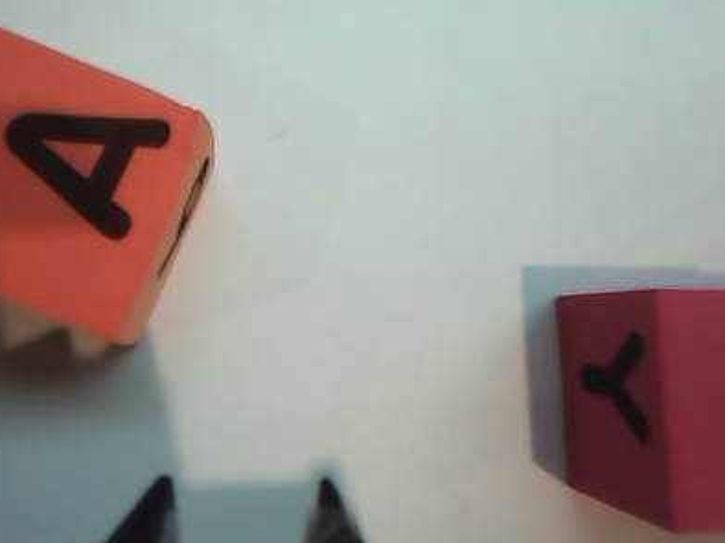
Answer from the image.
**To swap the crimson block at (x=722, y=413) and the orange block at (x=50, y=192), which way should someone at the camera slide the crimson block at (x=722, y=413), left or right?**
left

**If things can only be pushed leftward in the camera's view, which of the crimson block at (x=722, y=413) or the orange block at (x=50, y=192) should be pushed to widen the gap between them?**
the orange block

